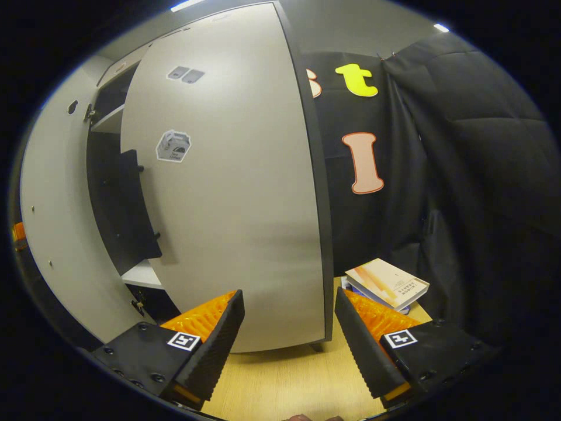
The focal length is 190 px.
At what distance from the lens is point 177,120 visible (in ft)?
0.584

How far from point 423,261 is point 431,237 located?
5.60 inches

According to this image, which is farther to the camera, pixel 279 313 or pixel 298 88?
pixel 279 313

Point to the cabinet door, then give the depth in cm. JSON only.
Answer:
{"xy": [241, 193], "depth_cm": 21.0}

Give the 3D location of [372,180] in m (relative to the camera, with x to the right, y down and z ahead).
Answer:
(0.380, -0.141, 0.698)

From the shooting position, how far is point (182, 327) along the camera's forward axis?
0.075m

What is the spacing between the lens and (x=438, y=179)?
57.0cm

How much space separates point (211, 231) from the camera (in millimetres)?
216

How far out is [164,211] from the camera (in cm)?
20.3

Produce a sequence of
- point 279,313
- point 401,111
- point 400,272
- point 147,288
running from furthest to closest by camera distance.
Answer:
point 401,111 > point 400,272 > point 147,288 > point 279,313

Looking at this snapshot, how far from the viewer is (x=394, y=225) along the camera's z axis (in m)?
0.733

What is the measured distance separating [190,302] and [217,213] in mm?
182

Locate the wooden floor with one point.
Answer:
(287, 380)

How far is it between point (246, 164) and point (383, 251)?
0.803 meters

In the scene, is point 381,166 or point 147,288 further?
point 381,166

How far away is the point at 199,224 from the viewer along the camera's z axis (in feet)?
0.697

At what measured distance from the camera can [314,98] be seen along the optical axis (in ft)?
2.111

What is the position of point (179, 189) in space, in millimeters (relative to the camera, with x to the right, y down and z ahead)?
(-121, -29, 199)

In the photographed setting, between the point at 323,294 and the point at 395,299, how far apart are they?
0.304 metres
